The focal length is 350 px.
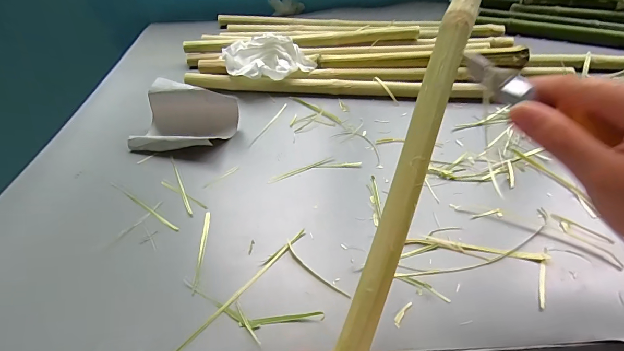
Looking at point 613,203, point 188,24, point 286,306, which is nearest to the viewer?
point 613,203

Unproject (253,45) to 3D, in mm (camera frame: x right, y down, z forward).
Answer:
(-84, -185, 502)

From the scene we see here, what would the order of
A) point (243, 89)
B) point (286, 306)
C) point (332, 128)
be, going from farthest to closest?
1. point (243, 89)
2. point (332, 128)
3. point (286, 306)

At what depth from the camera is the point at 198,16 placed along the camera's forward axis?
2.502 feet

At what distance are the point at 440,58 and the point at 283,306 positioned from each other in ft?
0.888

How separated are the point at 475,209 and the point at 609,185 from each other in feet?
0.522

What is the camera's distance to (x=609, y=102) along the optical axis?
0.191 m

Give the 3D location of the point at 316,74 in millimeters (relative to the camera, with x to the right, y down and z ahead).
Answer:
(7, -148, 519)

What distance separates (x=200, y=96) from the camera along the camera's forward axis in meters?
0.430

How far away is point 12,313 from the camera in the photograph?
0.386 meters

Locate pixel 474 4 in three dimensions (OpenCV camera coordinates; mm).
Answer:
(102, -107, 221)

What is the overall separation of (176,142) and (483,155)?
0.354 m

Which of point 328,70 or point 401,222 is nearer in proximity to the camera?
point 401,222

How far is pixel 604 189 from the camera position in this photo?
192 mm

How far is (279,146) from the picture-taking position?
0.429 m

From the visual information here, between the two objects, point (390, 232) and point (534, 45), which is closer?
point (390, 232)

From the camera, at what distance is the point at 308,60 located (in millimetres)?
525

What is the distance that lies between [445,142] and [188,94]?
1.038 feet

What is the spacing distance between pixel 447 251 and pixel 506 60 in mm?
332

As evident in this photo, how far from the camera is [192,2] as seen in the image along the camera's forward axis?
74.5 centimetres

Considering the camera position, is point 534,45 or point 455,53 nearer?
point 455,53

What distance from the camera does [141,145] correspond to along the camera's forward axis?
428 mm

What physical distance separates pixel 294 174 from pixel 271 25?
1.236ft
